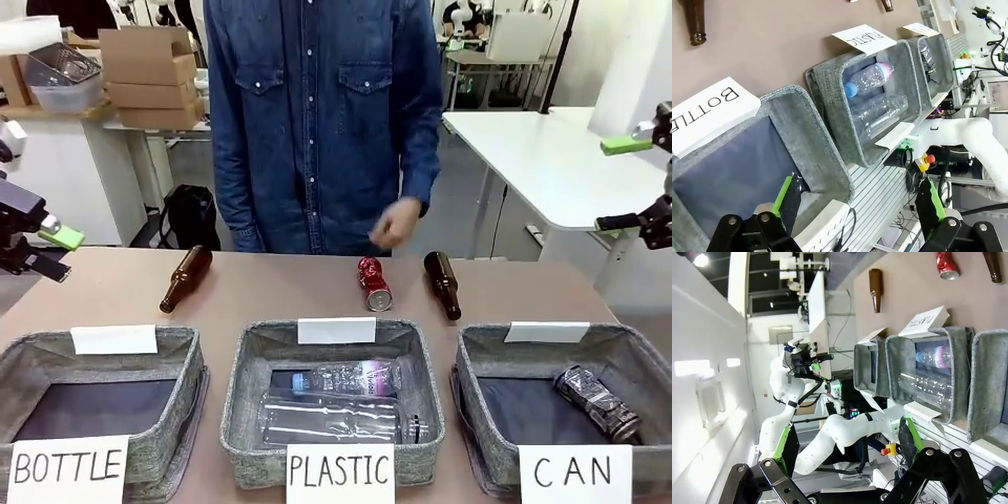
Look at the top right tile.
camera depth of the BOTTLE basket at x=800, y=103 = 13.0 inches
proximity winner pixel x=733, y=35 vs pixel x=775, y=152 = pixel x=733, y=35
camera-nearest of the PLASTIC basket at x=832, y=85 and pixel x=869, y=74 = the PLASTIC basket at x=832, y=85
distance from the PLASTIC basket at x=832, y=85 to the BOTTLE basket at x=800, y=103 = 3.3 inches
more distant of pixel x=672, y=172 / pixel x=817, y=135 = pixel x=817, y=135
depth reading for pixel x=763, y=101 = 11.0 inches
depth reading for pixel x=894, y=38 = 26.3 inches
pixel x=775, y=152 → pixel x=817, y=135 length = 3.6 inches
